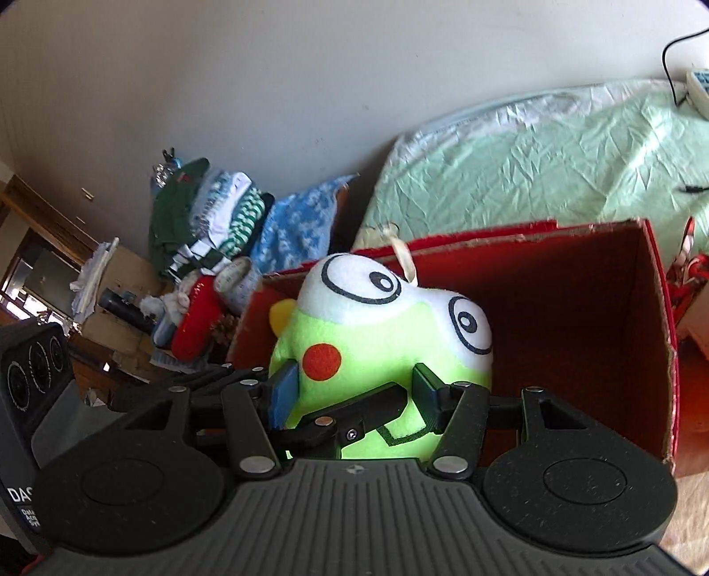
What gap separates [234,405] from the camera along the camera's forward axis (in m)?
0.078

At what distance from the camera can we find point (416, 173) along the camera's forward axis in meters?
0.447

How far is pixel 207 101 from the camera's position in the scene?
22.77 inches

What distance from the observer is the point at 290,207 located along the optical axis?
0.656m

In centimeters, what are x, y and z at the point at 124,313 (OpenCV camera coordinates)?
(-67.0, 7.5, 78.1)

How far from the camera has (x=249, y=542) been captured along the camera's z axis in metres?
0.037

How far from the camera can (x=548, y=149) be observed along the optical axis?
331 millimetres

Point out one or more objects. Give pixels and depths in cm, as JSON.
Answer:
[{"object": "red box", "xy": [621, 310], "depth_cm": 16.3}, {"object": "frog plush", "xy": [381, 328], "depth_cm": 13.2}]

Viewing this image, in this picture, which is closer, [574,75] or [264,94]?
[574,75]

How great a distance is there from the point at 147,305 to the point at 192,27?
709mm

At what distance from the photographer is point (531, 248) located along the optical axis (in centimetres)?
15.3

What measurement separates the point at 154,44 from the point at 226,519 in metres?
0.785

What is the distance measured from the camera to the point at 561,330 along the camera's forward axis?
20.9cm

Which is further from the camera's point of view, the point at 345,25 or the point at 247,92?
the point at 247,92

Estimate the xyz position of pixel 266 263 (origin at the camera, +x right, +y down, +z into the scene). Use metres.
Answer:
(-0.167, -0.045, 0.597)

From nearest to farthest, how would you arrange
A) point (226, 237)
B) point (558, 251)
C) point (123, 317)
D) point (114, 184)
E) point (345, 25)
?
point (558, 251)
point (345, 25)
point (226, 237)
point (123, 317)
point (114, 184)

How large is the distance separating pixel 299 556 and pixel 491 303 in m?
0.200

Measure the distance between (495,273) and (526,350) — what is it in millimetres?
99
